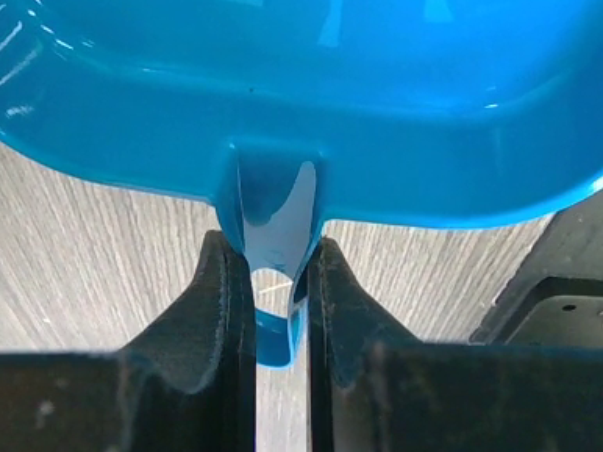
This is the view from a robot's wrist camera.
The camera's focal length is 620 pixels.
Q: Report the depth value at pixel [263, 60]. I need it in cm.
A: 11.5 cm.
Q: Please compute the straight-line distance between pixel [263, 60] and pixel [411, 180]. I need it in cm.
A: 3.7 cm.
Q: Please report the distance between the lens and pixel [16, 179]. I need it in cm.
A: 21.7 cm.
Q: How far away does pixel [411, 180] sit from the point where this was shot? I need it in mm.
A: 105 mm.
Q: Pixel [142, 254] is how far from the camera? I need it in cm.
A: 25.9 cm.
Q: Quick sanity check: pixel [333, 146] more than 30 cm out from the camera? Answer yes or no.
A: No.
